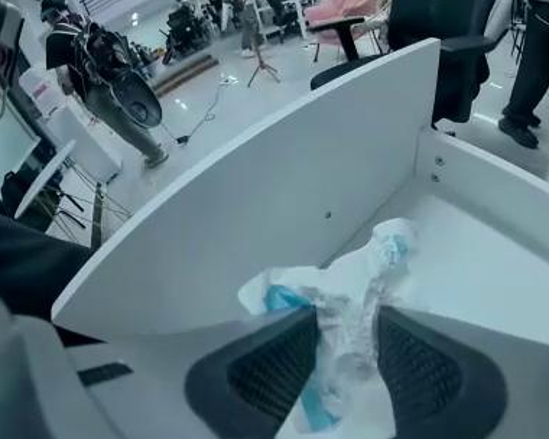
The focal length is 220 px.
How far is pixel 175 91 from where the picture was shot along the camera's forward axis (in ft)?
10.247

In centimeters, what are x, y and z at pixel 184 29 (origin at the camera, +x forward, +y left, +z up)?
(350.6, 205.5, 357.5)

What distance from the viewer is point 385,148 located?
19.1cm

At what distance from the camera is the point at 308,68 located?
205.9 cm

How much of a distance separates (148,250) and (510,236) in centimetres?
34.9

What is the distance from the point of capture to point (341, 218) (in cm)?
22.2

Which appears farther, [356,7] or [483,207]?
[356,7]

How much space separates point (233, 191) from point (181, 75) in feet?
13.583

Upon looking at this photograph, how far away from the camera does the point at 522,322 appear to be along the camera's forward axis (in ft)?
0.386

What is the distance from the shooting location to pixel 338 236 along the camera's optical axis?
24.0cm

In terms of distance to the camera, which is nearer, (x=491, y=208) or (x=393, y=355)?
(x=393, y=355)

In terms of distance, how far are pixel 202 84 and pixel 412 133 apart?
11.186ft

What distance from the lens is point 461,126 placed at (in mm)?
900

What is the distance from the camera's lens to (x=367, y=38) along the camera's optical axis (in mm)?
2044

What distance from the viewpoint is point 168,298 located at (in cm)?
15.6

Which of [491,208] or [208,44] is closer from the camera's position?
[491,208]

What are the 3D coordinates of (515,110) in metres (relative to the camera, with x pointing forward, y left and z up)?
(0.640, -1.314, 0.624)

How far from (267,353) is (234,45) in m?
4.865

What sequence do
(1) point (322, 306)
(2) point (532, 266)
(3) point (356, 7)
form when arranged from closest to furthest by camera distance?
(1) point (322, 306)
(2) point (532, 266)
(3) point (356, 7)

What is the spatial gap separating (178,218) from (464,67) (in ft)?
2.107

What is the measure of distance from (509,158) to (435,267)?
118.5 centimetres

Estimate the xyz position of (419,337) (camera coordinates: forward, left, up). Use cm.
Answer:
(6.4, -5.0, -4.6)

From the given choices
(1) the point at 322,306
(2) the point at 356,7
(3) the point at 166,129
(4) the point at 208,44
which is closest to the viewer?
(1) the point at 322,306
